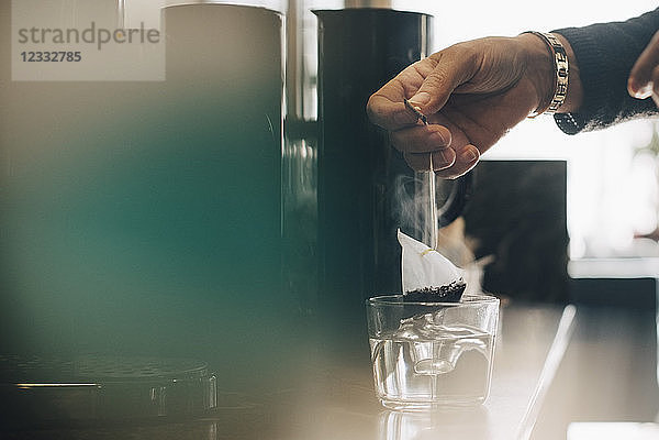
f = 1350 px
Would the tea bag at (428, 273) be more than 0.5 metres from the camera in this shot? True or false?
Answer: true
Along the viewing direction, how far away is the tea bag string at (428, 185) in meters? Digits only.
Answer: 0.947
Find out if the black cylindrical container at (359, 152) is farther than 0.56 metres from the camera
True or false?
Answer: true
Q: distance between the black cylindrical container at (359, 152) and the tea bag at (428, 273) in meters? Digits only.
Answer: 0.110
Give me the depth of the point at (259, 110). I need it in meters. Digits only.
Answer: 0.891
How far does the point at (25, 326) lie from the point of view of this shot in meters? Digits only.
Answer: 0.871
How far from the camera would you say the point at (367, 41) is in meters? Digits only.
Answer: 0.935
